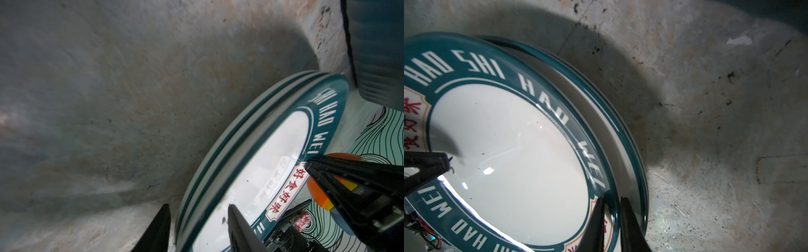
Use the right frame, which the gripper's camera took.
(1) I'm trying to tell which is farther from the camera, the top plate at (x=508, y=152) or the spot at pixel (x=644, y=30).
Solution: the top plate at (x=508, y=152)
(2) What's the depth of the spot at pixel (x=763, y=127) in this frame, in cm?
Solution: approx. 8.3 centimetres
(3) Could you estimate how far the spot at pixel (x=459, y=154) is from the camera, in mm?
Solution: approx. 127 millimetres
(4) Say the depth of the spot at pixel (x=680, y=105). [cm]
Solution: approx. 9.1 centimetres
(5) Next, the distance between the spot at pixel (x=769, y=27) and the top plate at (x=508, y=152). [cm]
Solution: approx. 18.1 centimetres
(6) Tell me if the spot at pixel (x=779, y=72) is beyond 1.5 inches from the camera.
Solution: yes
